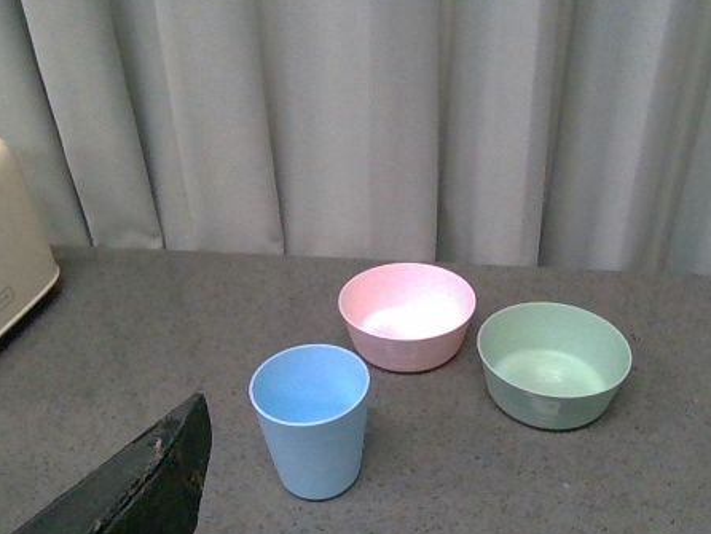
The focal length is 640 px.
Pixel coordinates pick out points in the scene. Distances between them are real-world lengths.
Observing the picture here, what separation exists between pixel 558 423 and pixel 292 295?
0.304 meters

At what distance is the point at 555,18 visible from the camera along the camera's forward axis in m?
0.551

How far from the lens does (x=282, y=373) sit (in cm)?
43.8

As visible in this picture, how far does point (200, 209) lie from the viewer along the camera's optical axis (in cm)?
70.9

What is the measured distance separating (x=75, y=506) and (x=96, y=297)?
0.641 m

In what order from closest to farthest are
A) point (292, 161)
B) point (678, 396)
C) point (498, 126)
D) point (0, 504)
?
point (0, 504) → point (678, 396) → point (498, 126) → point (292, 161)

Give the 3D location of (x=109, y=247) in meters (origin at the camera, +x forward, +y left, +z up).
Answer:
(0.768, 0.288, 0.022)

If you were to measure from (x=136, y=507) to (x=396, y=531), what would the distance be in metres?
0.358

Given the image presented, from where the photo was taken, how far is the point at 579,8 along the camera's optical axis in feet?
1.912

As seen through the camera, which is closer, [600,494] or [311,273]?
[600,494]

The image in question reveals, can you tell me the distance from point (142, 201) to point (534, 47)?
0.448 meters

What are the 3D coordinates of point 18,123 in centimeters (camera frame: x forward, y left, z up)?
(67.8, 34.6, 14.8)

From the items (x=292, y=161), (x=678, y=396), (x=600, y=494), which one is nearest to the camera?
(x=600, y=494)

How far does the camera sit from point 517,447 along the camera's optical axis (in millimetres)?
461

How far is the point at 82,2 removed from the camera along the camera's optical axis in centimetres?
59.0

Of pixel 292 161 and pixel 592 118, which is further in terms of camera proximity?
pixel 292 161

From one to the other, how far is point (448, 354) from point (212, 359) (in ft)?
0.682

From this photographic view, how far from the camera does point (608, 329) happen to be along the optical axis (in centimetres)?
50.1

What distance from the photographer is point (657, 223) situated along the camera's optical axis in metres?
0.679

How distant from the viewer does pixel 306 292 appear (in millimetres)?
662

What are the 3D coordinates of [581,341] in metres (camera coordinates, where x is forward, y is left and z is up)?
(0.522, -0.190, -0.063)

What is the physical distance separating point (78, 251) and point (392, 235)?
1.209 feet
